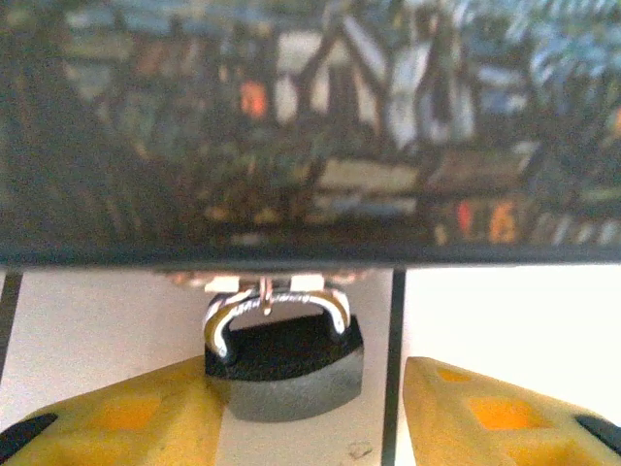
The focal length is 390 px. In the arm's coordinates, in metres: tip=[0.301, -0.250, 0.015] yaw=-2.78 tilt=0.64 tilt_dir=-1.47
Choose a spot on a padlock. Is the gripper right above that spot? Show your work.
Padlock: pixel (292, 369)
Going straight down, the gripper lands at: (314, 375)
Error right in the picture ~ -0.007 m
Error up in the picture ~ 0.004 m
Picture right, in the arm's axes = (cos(yaw), sin(yaw)) = (cos(-2.78), sin(-2.78)) = (-0.935, -0.354)
Picture up, in the arm's axes = (-sin(yaw), cos(yaw)) = (0.354, -0.935)
Move = error right * picture right + error up * picture up = -0.007 * (-0.935, -0.354) + 0.004 * (0.354, -0.935) = (0.008, -0.001) m
Goal = tip + move = (0.301, -0.250) + (0.008, -0.001) = (0.309, -0.251) m
Length of the move = sqrt(0.008**2 + (-0.001)**2) = 0.008 m
Lined up (within 0.02 m)? 0.008 < 0.02, so yes
